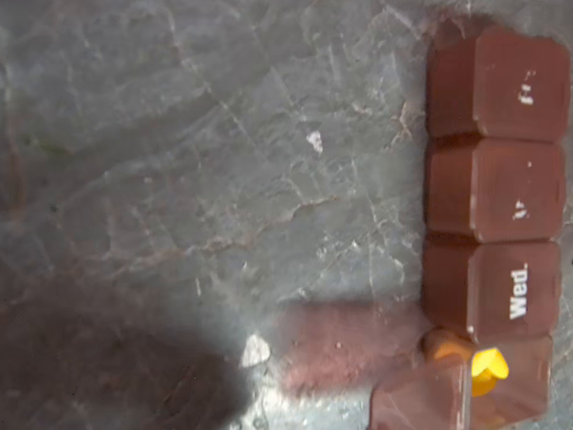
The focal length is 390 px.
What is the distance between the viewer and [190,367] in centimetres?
10.3

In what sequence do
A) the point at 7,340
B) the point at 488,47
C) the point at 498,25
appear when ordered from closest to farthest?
the point at 7,340 → the point at 488,47 → the point at 498,25

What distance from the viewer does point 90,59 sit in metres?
0.094

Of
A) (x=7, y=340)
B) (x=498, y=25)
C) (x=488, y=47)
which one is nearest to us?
(x=7, y=340)

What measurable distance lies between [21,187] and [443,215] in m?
0.114

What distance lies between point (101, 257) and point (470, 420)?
115 mm

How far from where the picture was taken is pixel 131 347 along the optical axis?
9.8 cm

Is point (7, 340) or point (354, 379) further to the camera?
point (354, 379)

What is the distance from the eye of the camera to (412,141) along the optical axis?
13.2cm

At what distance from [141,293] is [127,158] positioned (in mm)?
32

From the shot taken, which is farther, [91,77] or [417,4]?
[417,4]

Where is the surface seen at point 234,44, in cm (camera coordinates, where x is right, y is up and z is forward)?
(-1.4, 4.1, 10.7)

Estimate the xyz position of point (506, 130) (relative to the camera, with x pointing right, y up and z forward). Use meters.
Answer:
(0.064, 0.022, 0.117)

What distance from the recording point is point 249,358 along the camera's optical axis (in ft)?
0.362

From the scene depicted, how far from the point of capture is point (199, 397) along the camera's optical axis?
4.12 inches

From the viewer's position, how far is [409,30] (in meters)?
0.130

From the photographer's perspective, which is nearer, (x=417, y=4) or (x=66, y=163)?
(x=66, y=163)

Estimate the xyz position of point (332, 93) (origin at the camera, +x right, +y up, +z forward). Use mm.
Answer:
(14, 33, 119)

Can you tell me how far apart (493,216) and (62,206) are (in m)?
0.115

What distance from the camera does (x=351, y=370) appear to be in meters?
0.124

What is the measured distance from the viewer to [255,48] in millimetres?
110

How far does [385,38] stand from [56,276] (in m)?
0.111
